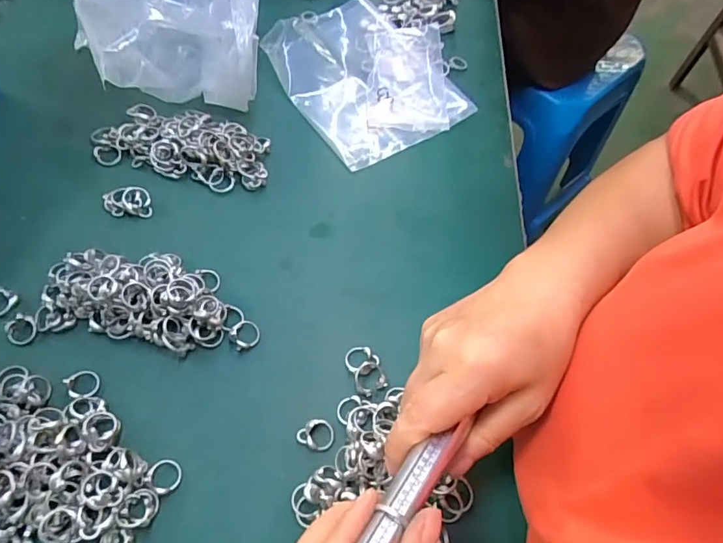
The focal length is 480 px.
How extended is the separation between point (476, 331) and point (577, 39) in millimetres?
735

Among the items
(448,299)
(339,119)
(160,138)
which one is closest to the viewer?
(448,299)

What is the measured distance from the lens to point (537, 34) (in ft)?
2.545

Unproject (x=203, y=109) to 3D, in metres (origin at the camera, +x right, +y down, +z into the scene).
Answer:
(-0.160, -0.161, 0.481)

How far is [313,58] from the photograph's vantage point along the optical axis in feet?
1.746

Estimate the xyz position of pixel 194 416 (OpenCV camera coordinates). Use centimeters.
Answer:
(-11.5, 10.0, 32.0)

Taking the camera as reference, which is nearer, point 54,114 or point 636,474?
point 636,474

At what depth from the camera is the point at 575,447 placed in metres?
0.244

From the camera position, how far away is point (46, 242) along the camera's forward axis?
1.274ft

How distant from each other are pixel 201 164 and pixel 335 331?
0.665 feet

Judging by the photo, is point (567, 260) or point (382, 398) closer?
point (567, 260)

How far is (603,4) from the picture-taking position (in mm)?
777

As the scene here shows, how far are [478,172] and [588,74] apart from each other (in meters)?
0.601

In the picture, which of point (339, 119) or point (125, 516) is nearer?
point (125, 516)

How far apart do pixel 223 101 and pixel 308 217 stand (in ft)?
0.550

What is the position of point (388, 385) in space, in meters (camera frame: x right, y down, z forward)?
(0.018, 0.082, 0.345)

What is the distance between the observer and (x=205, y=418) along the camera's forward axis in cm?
32.0

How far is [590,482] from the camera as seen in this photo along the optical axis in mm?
230

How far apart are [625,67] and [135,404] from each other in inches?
39.42

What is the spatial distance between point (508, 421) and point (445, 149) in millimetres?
298

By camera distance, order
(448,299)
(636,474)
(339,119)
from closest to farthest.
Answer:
(636,474) < (448,299) < (339,119)

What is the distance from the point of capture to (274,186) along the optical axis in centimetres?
44.2

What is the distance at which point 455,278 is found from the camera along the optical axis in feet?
1.338
